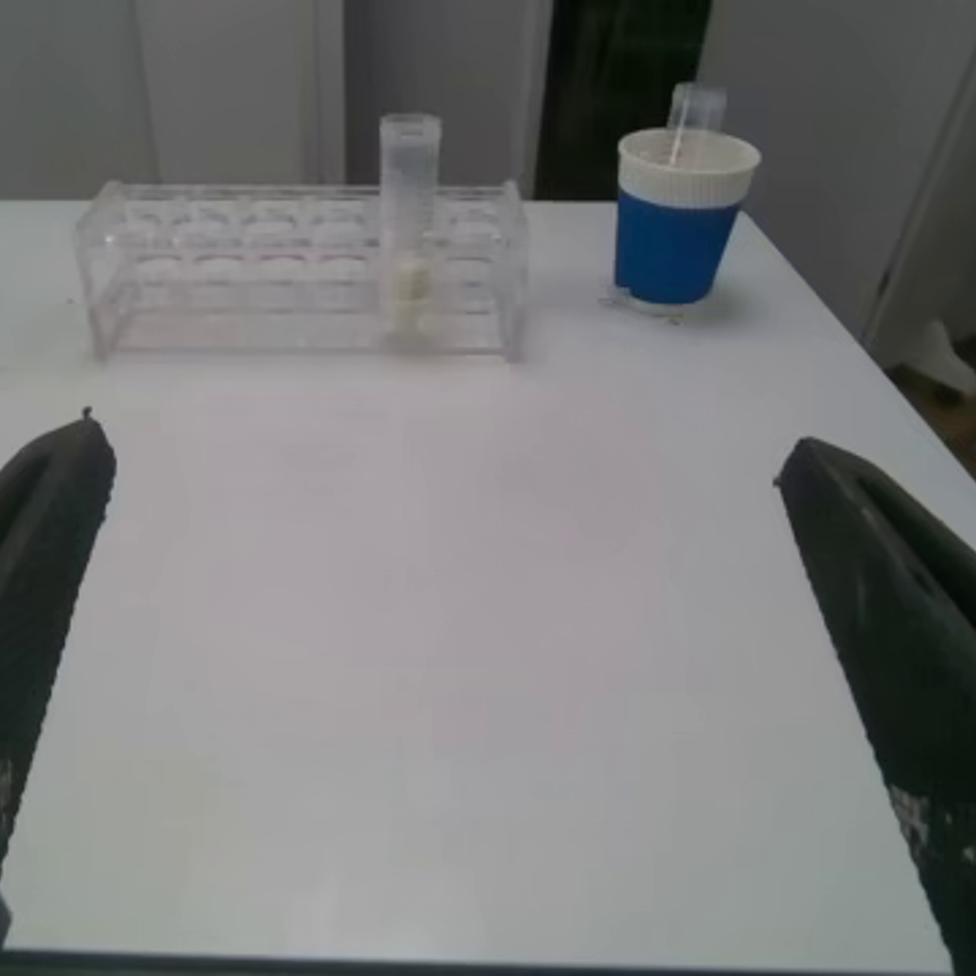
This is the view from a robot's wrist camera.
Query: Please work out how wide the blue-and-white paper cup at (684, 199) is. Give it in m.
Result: Approximately 0.062 m.
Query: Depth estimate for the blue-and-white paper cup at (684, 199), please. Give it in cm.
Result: Approximately 48.1 cm.
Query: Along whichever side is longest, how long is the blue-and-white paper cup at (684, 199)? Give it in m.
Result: Approximately 0.098 m.
